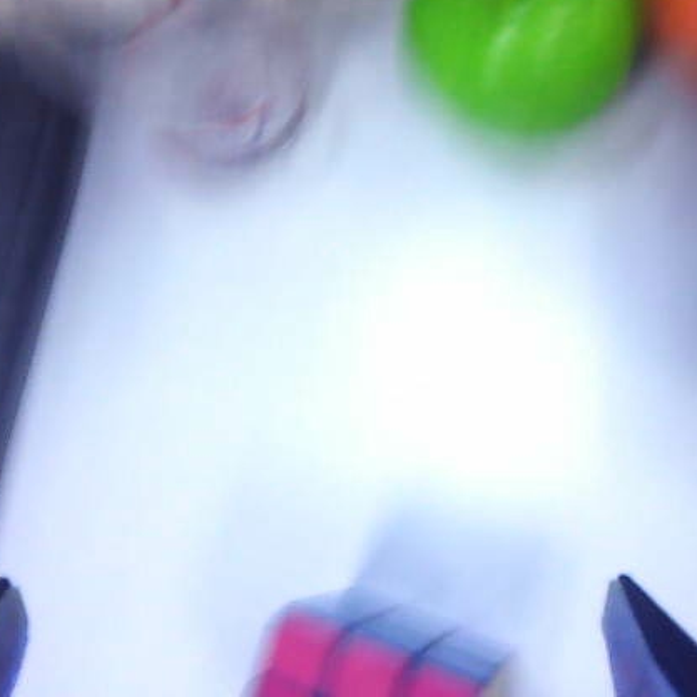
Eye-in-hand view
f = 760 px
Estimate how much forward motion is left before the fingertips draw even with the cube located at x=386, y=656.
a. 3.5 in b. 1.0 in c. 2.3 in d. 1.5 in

c

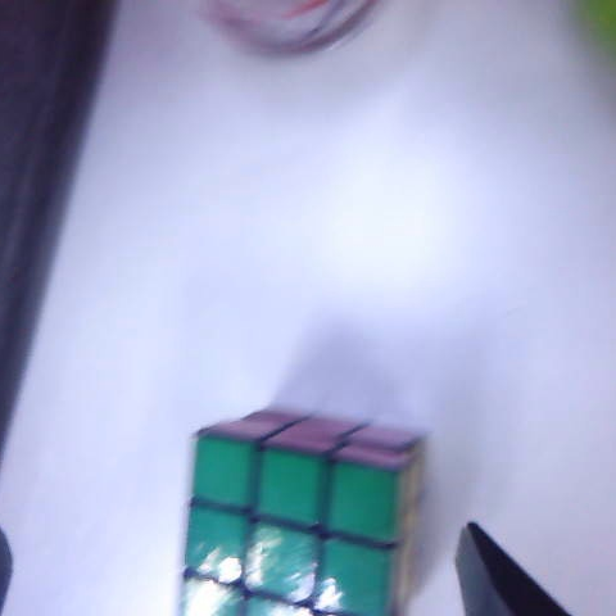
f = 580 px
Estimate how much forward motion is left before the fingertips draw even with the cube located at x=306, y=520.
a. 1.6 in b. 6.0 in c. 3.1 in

a

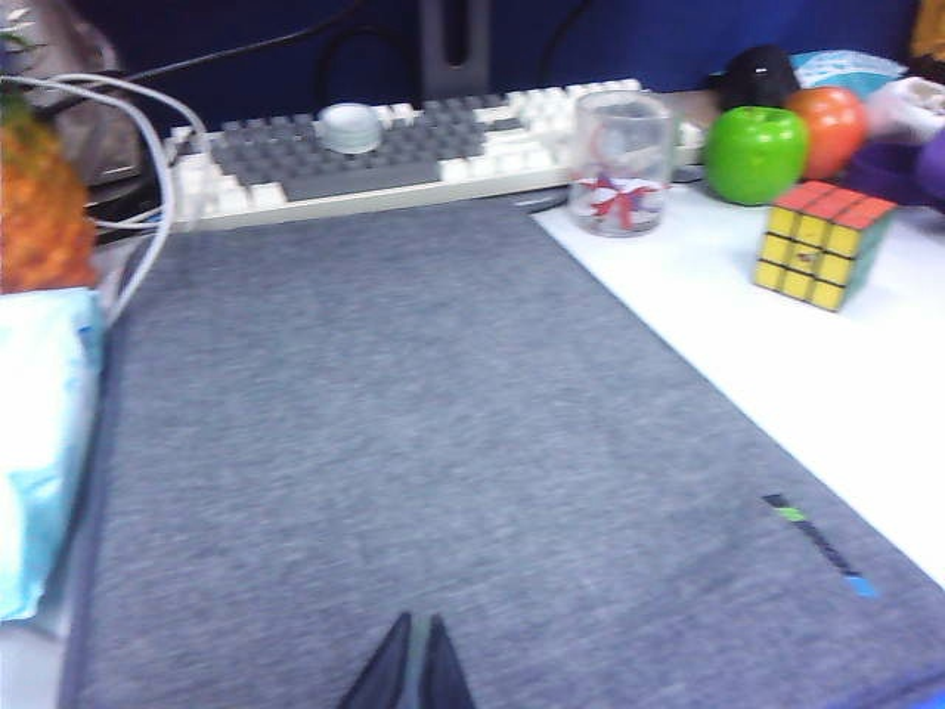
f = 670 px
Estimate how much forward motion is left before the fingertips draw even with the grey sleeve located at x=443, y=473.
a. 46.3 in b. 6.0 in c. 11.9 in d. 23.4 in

b

